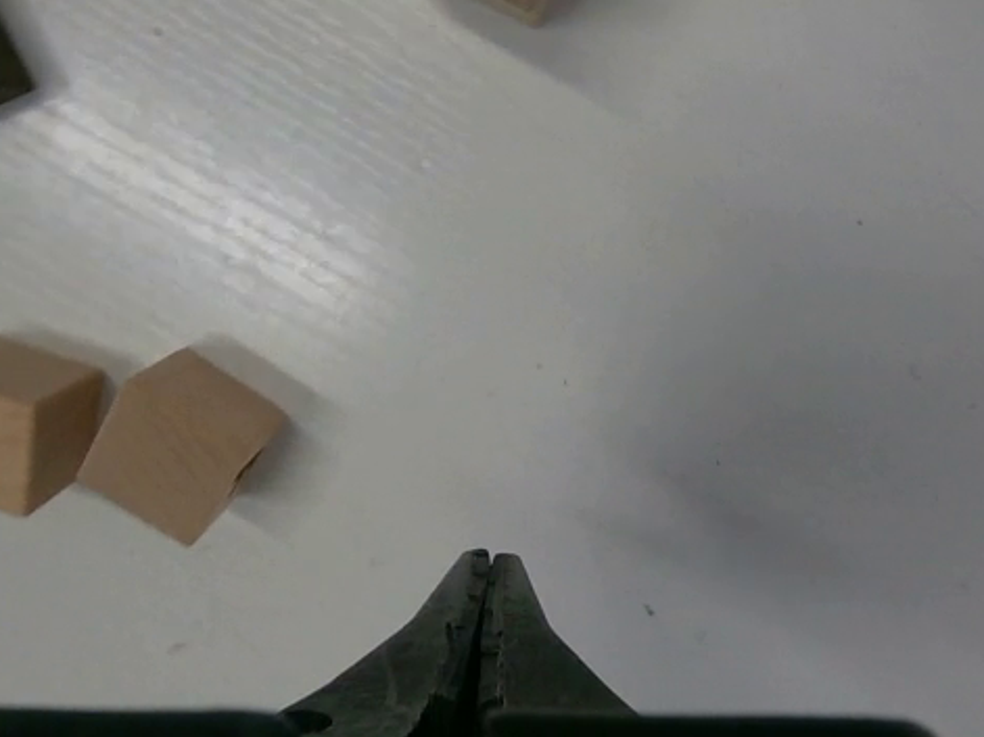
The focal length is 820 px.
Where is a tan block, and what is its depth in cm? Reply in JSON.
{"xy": [184, 429], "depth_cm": 18.2}
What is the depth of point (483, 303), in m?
0.195
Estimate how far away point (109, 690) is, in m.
0.246
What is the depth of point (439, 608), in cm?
11.5
